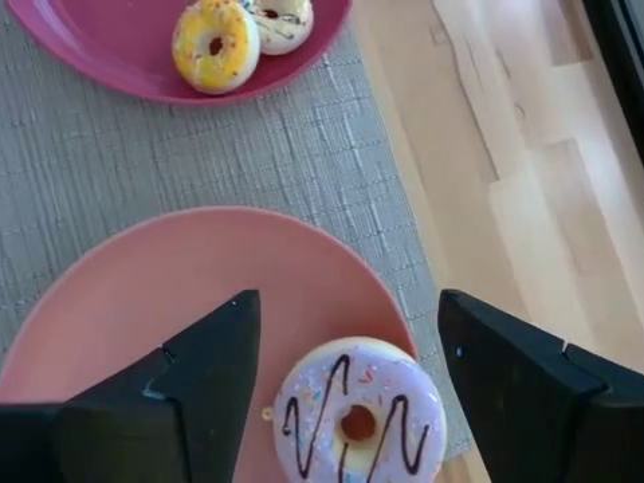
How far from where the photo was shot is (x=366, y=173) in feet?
0.88

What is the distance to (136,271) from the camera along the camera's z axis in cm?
21.2

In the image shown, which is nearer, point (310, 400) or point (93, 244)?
point (310, 400)

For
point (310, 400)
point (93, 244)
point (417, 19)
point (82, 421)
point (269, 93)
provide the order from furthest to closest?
point (417, 19) → point (269, 93) → point (93, 244) → point (310, 400) → point (82, 421)

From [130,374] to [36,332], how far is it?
0.16 meters

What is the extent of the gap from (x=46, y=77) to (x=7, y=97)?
0.02 metres

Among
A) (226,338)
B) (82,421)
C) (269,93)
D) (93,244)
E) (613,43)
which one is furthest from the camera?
(613,43)

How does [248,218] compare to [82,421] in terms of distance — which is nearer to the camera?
[82,421]

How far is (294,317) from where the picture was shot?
23.4 centimetres

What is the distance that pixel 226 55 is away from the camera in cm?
22.5

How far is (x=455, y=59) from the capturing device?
298 millimetres

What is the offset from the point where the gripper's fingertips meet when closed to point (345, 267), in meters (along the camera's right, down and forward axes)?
(0.003, -0.004, 0.121)

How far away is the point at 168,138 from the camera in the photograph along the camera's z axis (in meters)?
0.24

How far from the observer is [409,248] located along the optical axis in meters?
0.27

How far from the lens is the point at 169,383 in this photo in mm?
63

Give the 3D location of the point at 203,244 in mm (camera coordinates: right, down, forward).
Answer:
(-60, 2, 219)

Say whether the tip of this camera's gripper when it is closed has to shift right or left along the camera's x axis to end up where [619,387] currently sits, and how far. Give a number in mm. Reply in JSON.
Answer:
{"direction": "right", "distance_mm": 31}

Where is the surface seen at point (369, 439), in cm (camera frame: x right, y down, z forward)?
(2.1, 8.9, 19.7)

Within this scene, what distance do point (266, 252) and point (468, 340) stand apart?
150 mm

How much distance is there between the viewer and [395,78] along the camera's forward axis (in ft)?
0.93

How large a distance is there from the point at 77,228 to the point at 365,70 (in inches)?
7.59

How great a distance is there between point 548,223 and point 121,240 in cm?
26.8

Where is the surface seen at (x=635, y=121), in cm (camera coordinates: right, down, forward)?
(24.0, -9.2, 33.3)

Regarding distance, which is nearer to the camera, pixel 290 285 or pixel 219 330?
pixel 219 330

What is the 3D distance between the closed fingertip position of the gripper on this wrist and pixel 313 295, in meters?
0.13

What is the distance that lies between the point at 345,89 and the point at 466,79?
90 mm

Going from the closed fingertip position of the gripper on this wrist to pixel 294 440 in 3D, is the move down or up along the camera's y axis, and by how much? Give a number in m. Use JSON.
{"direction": "down", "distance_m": 0.071}
